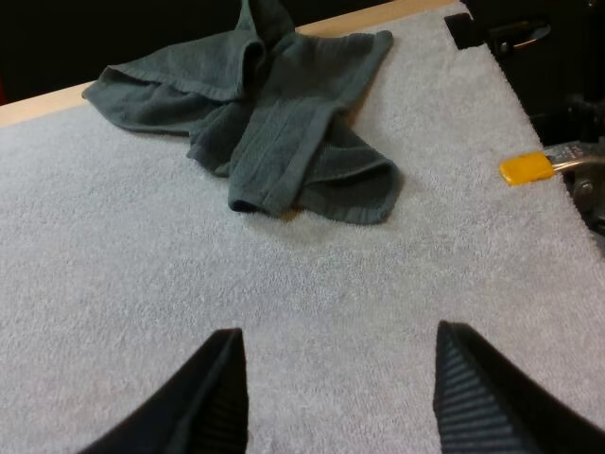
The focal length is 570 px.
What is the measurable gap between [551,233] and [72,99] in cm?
55.8

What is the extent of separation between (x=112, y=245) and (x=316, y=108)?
214 mm

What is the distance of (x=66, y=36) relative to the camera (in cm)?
79.9

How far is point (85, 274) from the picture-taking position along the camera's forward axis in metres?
0.476

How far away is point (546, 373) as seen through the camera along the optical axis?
325 mm

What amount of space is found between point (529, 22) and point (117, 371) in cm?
50.4

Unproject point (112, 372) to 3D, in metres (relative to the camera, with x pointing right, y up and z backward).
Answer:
(-0.136, -0.095, -0.400)

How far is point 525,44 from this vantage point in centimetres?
57.8

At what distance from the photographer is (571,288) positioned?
0.358 meters

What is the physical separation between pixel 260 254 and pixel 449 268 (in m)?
0.140

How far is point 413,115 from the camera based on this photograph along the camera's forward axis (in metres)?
0.504

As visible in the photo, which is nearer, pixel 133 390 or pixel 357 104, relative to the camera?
pixel 133 390

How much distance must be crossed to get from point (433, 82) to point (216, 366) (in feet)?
1.558

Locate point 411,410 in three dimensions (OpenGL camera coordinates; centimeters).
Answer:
(5.8, -10.0, -32.8)

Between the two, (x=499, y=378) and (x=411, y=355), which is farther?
(x=411, y=355)

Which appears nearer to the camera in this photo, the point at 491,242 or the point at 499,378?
the point at 499,378

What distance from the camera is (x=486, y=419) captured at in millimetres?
94

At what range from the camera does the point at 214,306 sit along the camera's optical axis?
0.414 m

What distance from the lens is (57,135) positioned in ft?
2.106

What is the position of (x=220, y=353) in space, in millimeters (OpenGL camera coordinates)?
(-17, -22, -108)

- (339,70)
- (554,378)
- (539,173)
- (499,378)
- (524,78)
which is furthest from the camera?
(524,78)

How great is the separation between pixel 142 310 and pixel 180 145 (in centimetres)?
19.0

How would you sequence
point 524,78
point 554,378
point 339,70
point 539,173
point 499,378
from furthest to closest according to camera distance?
point 524,78 → point 339,70 → point 539,173 → point 554,378 → point 499,378
